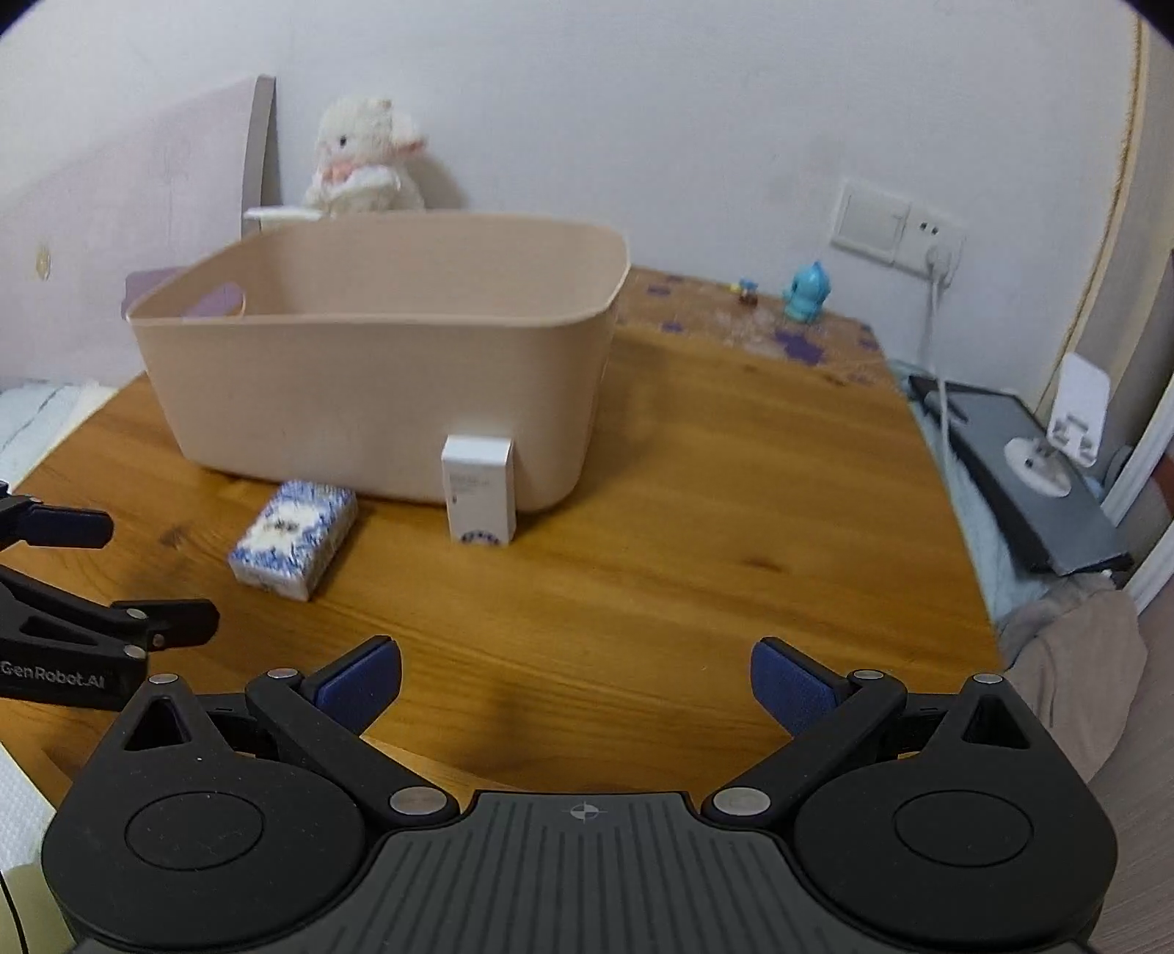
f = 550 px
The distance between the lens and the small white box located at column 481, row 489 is 25.8 cm.
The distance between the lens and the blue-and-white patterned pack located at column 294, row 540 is 24.8 cm.
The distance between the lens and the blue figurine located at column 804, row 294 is 55.7 cm.
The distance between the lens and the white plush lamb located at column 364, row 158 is 51.5 cm.
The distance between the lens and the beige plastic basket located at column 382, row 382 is 23.2 cm.
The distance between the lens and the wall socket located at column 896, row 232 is 53.3 cm.
